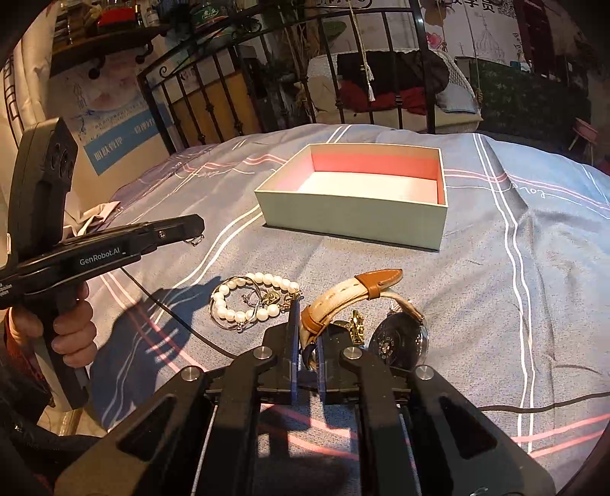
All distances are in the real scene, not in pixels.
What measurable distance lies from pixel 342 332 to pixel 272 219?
0.20 metres

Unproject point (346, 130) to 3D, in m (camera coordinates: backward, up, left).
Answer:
(-0.467, 0.256, -0.093)

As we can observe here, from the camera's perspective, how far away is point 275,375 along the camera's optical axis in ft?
0.22

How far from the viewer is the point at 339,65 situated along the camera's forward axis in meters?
1.25

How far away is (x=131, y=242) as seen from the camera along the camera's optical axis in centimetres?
10.0

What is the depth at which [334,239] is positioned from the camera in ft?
0.78

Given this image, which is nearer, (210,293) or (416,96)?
(210,293)

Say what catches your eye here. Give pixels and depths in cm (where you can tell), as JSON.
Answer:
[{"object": "pearl bracelet", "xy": [248, 301]}, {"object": "thin black cable", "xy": [183, 324]}, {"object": "watch", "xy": [343, 298], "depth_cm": 9.2}]

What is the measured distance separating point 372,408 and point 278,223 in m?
0.24

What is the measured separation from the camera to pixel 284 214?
0.842 ft

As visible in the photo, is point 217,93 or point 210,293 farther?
point 217,93

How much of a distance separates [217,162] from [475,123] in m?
1.40

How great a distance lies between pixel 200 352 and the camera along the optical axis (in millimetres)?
154

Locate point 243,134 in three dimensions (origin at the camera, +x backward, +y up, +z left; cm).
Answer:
(-94.7, 50.1, 27.2)

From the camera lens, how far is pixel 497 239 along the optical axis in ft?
0.57

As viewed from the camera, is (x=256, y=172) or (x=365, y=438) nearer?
(x=365, y=438)

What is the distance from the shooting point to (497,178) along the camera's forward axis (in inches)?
9.94

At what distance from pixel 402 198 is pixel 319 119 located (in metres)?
1.23
